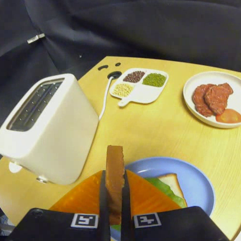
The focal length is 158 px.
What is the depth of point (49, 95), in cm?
26.7
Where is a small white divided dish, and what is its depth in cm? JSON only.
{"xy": [141, 93], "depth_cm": 43.0}
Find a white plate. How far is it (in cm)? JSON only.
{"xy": [240, 95], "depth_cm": 32.7}
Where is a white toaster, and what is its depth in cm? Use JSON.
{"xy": [49, 127], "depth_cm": 22.8}
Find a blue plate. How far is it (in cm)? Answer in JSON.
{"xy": [196, 181], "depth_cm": 21.8}
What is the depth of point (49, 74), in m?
0.89
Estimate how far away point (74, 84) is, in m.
0.29
